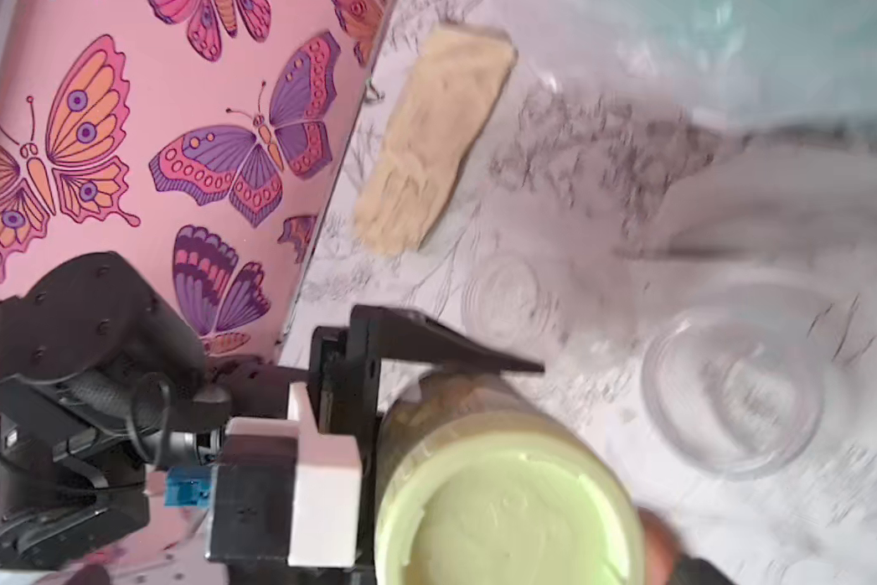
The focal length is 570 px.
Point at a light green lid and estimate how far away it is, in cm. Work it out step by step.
Position in the image: (508, 524)
Endpoints: (376, 563), (642, 563)
Size in the image = 642 − 376 = 266 px
Physical size ≈ 7.3 cm
Distance = focal length × physical size ÷ size in the image = 570 × 7.3 ÷ 266 = 15.6 cm
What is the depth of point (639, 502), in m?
0.40
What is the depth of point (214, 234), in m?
0.75
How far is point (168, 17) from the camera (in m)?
0.64
